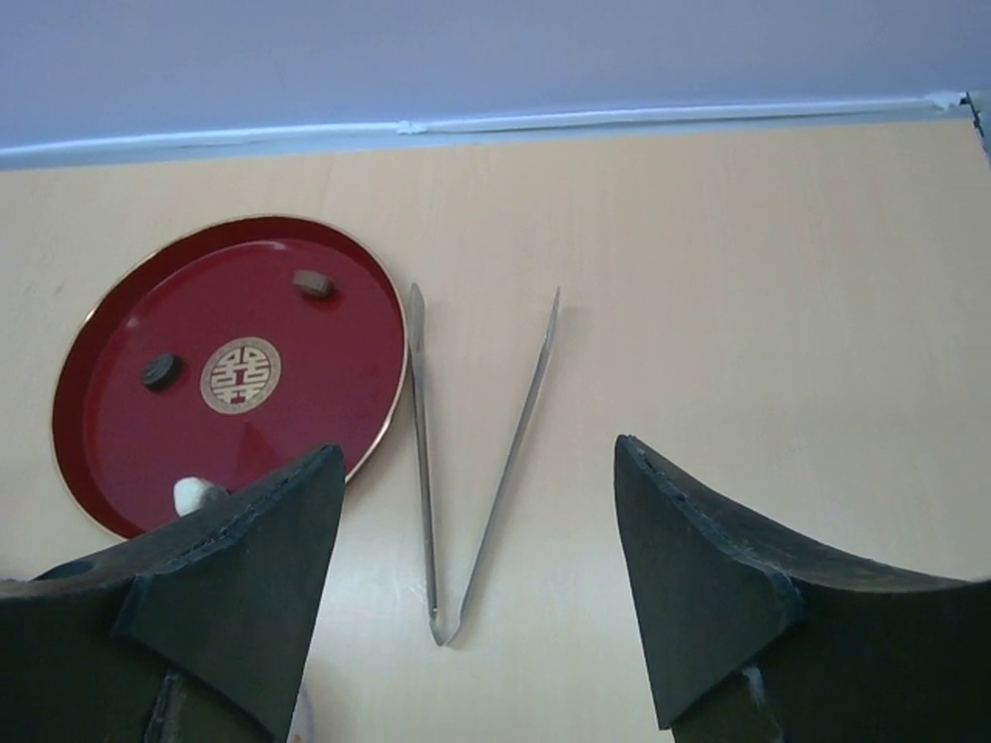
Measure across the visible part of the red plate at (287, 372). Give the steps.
Physical size ~ 29.6 cm
Edges: (52, 414), (403, 317)
Apparent size = sqrt((403 - 52)**2 + (414 - 317)**2) = 364 px
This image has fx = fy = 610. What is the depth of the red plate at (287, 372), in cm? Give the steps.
Distance from the camera = focal length * physical size / apparent size = 610 * 29.6 / 364 = 49.6 cm
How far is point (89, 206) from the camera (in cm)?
62.2
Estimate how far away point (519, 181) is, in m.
0.567
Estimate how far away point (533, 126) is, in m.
0.601
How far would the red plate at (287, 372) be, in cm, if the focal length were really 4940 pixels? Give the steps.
Distance from the camera = focal length * physical size / apparent size = 4940 * 29.6 / 364 = 401.7 cm
